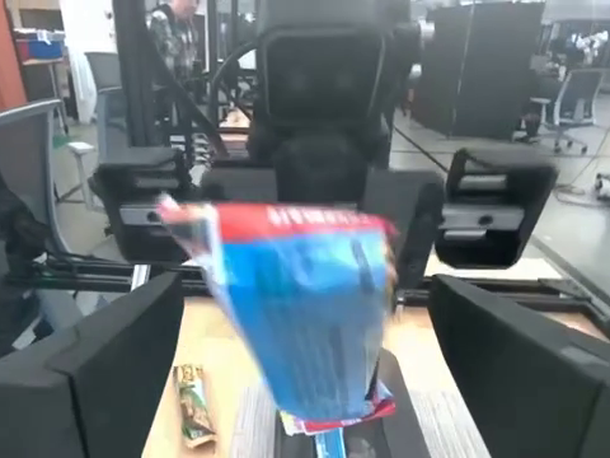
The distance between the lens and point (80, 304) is 1.153 metres.
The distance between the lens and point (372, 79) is 0.166 metres.
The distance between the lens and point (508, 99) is 4.998 metres.
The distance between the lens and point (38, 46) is 4.130 metres.
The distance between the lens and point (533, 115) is 5.000 metres.
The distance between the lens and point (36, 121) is 0.946 metres.
